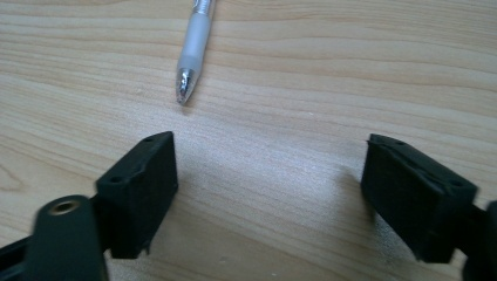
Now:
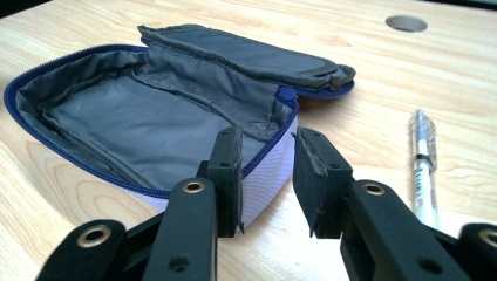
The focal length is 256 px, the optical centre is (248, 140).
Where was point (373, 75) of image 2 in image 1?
out of view
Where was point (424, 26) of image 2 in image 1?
out of view
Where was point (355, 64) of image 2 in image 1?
out of view
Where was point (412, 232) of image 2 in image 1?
on the gripper
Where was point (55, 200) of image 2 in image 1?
out of view
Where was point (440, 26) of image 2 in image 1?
out of view
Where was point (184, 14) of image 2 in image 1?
out of view
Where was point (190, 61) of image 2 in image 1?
out of view
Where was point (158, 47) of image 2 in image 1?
out of view
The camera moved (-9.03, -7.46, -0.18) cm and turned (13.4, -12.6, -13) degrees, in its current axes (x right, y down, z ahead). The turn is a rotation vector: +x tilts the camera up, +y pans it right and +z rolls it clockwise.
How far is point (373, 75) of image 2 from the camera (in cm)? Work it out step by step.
Match in image 1: out of view, so can't triangulate
Depth ≈ 25.7 cm
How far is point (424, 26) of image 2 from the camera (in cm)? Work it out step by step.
Match in image 1: out of view, so can't triangulate
Depth ≈ 32.3 cm
